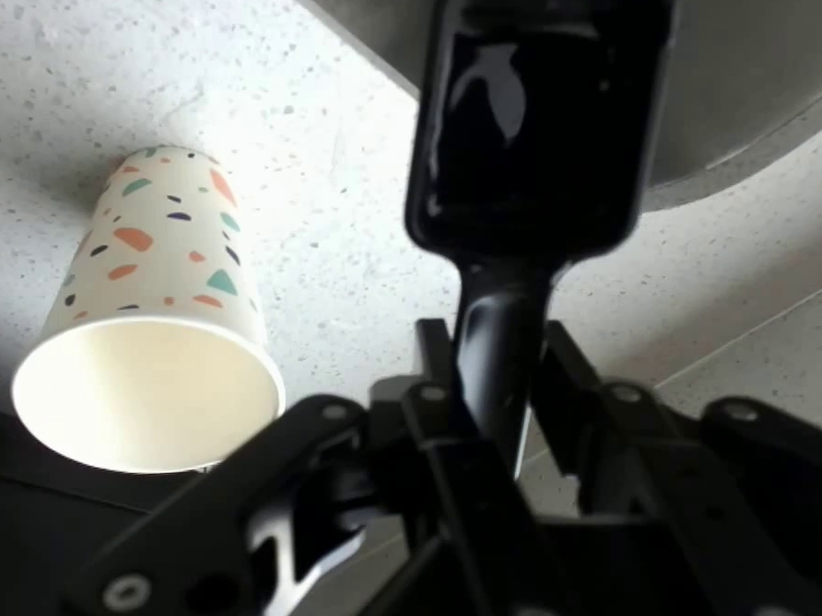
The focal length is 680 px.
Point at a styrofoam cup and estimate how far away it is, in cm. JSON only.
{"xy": [166, 235], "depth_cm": 23.3}
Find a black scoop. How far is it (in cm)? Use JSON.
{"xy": [539, 143], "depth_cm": 13.0}
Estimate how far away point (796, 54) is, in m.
0.327
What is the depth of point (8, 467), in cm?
29.0
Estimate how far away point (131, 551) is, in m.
0.088
